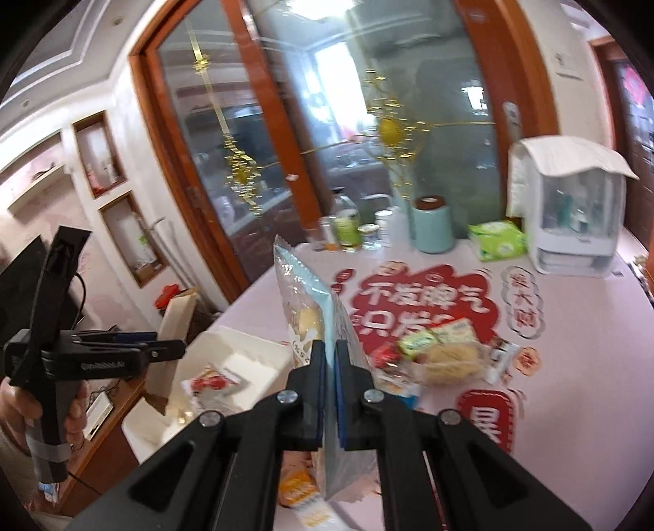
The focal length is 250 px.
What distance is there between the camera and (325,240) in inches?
31.93

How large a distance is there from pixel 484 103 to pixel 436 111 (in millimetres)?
138

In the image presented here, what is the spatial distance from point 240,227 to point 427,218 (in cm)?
90.8

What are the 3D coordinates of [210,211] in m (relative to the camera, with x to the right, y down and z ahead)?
(-0.616, -0.366, 1.170)

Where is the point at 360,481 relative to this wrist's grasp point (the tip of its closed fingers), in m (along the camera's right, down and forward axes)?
(0.041, 0.221, 0.114)

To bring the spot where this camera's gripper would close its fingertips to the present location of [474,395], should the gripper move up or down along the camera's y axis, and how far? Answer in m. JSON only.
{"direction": "down", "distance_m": 0.129}

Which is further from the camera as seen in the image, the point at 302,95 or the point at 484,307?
the point at 302,95

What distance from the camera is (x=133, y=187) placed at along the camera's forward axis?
121.6 centimetres

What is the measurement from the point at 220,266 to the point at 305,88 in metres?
1.07

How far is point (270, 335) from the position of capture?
0.55 m

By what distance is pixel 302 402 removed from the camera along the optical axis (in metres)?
0.08

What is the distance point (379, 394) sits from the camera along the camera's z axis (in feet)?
0.25

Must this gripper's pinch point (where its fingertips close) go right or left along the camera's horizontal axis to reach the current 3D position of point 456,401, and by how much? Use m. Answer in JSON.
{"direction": "right", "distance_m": 0.184}

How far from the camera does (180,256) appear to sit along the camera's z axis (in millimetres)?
1472

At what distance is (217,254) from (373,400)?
56.63 inches

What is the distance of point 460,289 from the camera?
48.4 centimetres

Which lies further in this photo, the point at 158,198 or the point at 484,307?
the point at 158,198

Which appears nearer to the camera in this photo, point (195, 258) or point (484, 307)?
point (484, 307)

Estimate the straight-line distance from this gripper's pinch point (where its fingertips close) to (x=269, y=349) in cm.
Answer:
30.8

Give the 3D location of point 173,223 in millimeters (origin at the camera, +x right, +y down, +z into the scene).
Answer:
(-978, -367, 1331)

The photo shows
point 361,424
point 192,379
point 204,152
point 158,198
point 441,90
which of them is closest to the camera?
point 361,424

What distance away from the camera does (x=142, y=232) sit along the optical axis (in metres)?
1.38

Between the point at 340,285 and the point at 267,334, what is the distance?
0.22m

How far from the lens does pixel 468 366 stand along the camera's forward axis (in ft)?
1.00

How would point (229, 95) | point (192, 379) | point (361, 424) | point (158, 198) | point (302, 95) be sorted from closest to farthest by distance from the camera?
1. point (361, 424)
2. point (192, 379)
3. point (302, 95)
4. point (229, 95)
5. point (158, 198)

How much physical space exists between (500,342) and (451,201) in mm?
454

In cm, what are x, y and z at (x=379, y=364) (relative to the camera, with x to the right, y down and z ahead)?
(8.0, 12.9, 36.9)
